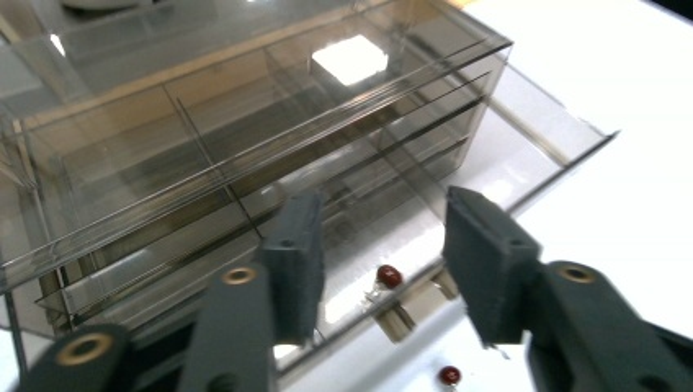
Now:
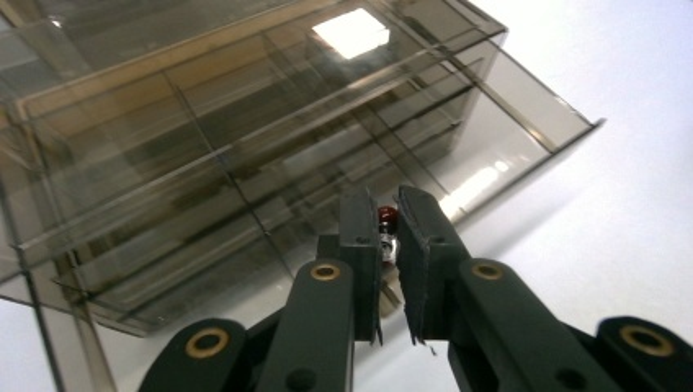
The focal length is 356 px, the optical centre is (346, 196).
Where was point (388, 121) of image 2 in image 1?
[396, 135]
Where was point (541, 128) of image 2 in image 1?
[553, 141]
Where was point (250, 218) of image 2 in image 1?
[253, 234]
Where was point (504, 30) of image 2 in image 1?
[510, 44]
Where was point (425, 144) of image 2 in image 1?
[434, 159]
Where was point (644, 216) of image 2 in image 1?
[666, 233]
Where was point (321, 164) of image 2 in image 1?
[324, 180]
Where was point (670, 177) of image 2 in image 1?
[691, 191]
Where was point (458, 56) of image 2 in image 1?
[463, 70]
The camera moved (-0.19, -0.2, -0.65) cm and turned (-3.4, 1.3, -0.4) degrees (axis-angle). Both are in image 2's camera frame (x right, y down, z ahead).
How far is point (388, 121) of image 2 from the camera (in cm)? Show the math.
Match in image 1: (396, 135)
Lens distortion: small
With the camera's turn undone = (396, 135) rotated by (3.4, -1.3, 0.4) degrees = (389, 114)
Disparity in y = 114 - 121 = -7 px, too small to triangulate
Estimated depth ≈ 18.6 cm
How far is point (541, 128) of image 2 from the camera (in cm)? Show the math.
Match in image 1: (553, 141)
Lens distortion: small
With the camera's turn undone = (553, 141) rotated by (3.4, -1.3, 0.4) degrees = (545, 121)
Disparity in y = 121 - 128 = -7 px, too small to triangulate
Estimated depth ≈ 28.2 cm
